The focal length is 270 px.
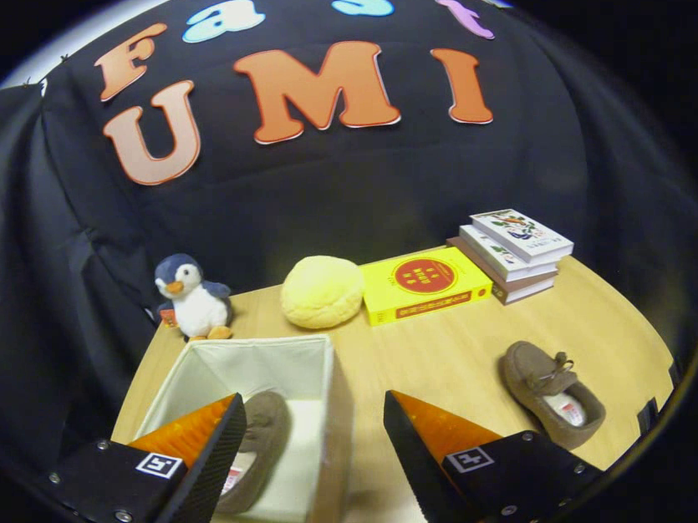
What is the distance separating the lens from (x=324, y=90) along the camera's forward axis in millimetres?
535

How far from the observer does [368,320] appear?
0.532m

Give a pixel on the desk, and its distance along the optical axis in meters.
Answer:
(440, 359), 0.404 meters

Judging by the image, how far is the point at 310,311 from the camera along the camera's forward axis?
476 millimetres

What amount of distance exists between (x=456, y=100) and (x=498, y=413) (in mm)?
814

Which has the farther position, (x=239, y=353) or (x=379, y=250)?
(x=379, y=250)

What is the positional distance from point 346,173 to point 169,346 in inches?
26.25

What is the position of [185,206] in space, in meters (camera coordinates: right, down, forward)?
(-0.445, -0.188, 0.655)

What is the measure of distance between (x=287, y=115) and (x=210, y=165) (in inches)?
9.51

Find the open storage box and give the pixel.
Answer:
(318, 368)

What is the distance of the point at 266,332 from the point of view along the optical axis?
0.530 m

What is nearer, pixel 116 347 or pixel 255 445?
pixel 255 445

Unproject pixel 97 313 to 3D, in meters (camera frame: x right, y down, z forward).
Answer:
(-0.797, 0.170, 0.584)

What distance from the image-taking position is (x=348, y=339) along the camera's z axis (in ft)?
1.585

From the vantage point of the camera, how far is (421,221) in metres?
0.760

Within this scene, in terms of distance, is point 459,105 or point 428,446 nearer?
point 428,446

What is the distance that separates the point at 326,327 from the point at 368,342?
92 mm

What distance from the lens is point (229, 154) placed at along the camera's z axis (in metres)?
0.592

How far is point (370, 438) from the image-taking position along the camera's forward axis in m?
0.288
